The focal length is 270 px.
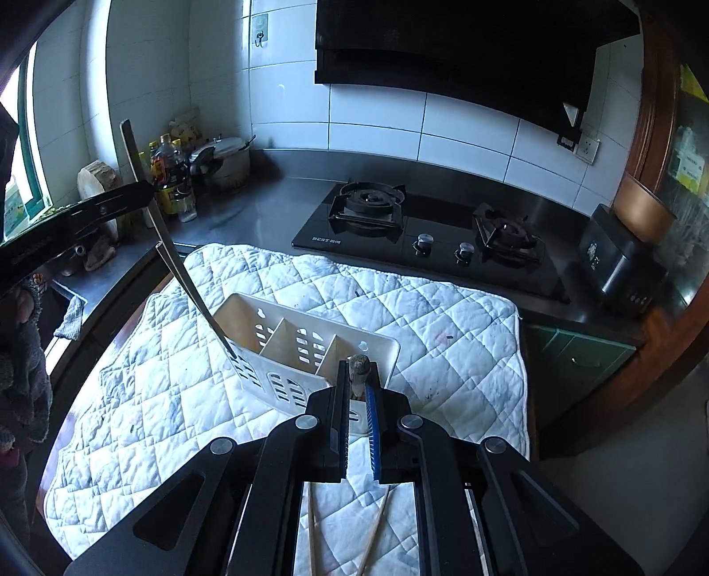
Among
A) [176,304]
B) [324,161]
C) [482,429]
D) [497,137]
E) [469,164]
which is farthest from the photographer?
[324,161]

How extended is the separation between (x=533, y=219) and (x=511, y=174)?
194 mm

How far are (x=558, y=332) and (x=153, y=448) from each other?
864 millimetres

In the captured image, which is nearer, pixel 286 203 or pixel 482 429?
pixel 482 429

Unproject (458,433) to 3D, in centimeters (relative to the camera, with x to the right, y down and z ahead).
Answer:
(14.5, 18.2, 32.5)

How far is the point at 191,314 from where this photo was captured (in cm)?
45.3

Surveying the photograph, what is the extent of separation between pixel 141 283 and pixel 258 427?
631 mm

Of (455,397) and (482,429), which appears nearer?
(482,429)

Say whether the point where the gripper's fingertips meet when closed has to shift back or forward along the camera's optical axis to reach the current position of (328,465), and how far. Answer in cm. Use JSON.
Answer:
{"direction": "back", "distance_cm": 6.4}

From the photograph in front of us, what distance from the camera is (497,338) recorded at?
439mm

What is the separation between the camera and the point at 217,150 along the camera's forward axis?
2.478 ft

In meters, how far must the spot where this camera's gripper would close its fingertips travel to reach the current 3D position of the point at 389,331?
0.325

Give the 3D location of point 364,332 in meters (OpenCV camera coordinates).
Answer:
(0.011, 0.030, 0.268)

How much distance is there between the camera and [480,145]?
29.70 inches

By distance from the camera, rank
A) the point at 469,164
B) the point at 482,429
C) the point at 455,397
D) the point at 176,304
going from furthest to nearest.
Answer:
the point at 469,164 > the point at 176,304 > the point at 455,397 > the point at 482,429

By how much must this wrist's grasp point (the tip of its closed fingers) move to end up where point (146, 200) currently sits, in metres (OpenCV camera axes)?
(-0.135, -0.102, 0.001)

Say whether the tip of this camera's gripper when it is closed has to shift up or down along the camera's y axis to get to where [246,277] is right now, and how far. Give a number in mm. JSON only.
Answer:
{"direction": "up", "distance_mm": 87}

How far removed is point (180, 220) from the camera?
2.445 ft

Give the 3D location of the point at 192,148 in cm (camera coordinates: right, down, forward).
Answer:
(-65.5, -62.5, 84.1)

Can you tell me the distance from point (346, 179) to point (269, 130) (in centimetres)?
37.9

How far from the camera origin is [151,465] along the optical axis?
250 millimetres

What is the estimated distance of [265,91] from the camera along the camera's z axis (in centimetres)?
76.0

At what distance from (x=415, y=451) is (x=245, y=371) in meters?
0.276

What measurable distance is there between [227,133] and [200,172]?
13.48 inches

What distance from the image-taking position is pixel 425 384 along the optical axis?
382mm

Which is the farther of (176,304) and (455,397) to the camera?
(176,304)

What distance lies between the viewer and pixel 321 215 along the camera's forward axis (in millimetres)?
753
